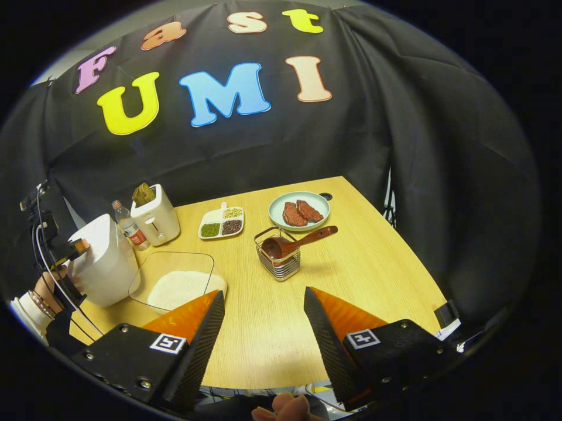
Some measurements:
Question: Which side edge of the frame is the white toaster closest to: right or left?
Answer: left

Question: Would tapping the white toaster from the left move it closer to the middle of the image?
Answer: yes

